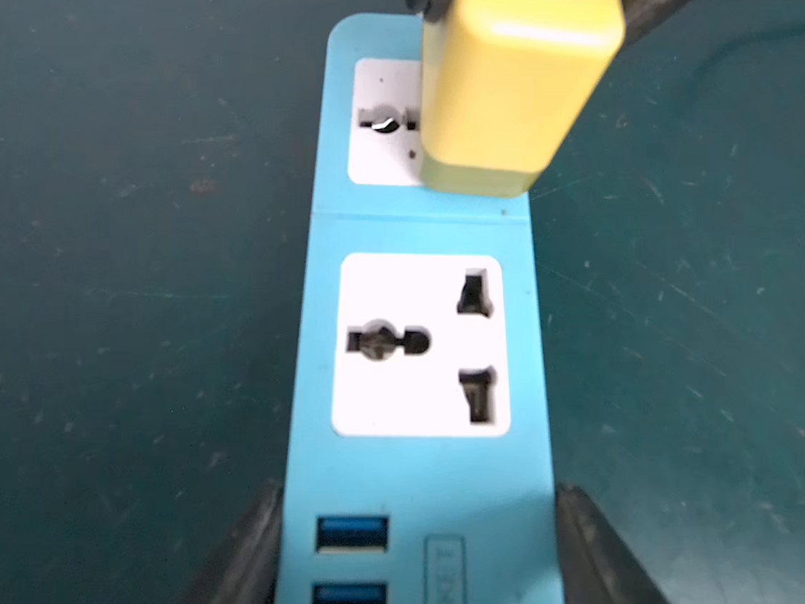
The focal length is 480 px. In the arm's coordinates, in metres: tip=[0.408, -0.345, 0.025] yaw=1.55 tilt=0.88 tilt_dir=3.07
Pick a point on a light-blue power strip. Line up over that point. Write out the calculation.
Light-blue power strip: at (417, 573)
Spot straight below the gripper: (423, 516)
Offset right in the image: about -0.002 m
Offset up in the image: about -0.006 m
Image right, in the arm's axes = (cos(yaw), sin(yaw)) = (cos(1.55), sin(1.55)) = (0.021, 1.000)
Image up, in the arm's axes = (-sin(yaw), cos(yaw)) = (-1.000, 0.021)
Move = offset right * image right + offset up * image up = -0.002 * (0.021, 1.000) + (-0.006) * (-1.000, 0.021) = (0.006, -0.002) m
Target = tip + move = (0.408, -0.345) + (0.006, -0.002) = (0.414, -0.347) m
Distance to move = sqrt(0.006^2 + (-0.002)^2) = 0.006 m
Lined up before moving (within 0.02 m)? 0.006 < 0.02, so yes
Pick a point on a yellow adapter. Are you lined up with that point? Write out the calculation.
Yellow adapter: at (526, 38)
Spot straight below the gripper: (423, 516)
Offset right in the image: about 0.012 m
Offset up in the image: about 0.060 m
Image right, in the arm's axes = (cos(yaw), sin(yaw)) = (cos(1.55), sin(1.55)) = (0.021, 1.000)
Image up, in the arm's axes = (-sin(yaw), cos(yaw)) = (-1.000, 0.021)
Move = offset right * image right + offset up * image up = 0.012 * (0.021, 1.000) + 0.060 * (-1.000, 0.021) = (-0.060, 0.013) m
Target = tip + move = (0.408, -0.345) + (-0.060, 0.013) = (0.348, -0.332) m
Distance to move = sqrt((-0.060)^2 + 0.013^2) = 0.061 m
Lined up (within 0.02 m)? 0.061 >= 0.02, so no
